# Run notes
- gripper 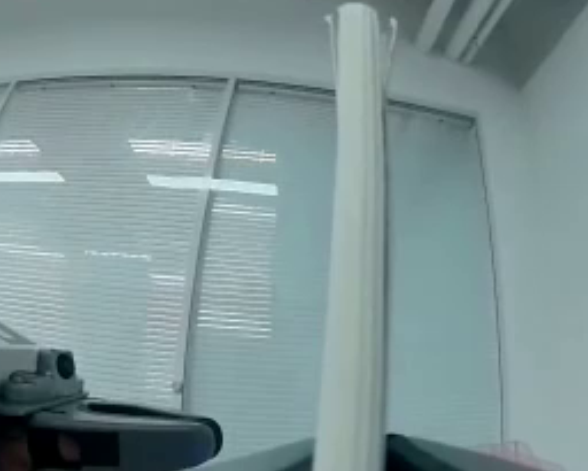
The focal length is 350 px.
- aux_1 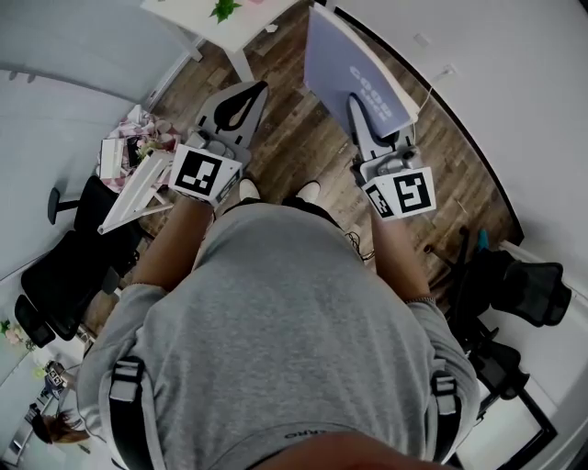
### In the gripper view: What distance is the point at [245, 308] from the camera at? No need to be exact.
Around 1.1 metres

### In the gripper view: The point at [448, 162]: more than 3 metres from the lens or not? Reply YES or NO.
NO

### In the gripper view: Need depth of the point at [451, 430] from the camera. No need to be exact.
Around 1.0 metres

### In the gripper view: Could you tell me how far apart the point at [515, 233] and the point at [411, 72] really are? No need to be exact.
Around 0.9 metres

